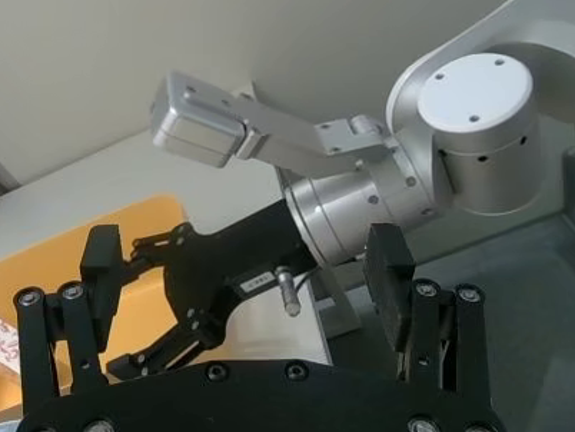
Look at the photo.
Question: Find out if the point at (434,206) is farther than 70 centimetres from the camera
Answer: No

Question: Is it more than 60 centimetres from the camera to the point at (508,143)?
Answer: No

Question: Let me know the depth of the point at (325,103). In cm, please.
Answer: 101.5

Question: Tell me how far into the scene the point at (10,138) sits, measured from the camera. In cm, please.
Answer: 92.3

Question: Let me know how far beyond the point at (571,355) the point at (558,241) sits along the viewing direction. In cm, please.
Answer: 22.6

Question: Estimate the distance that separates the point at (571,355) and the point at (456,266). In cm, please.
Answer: 34.6

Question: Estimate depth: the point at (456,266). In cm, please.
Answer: 154.7

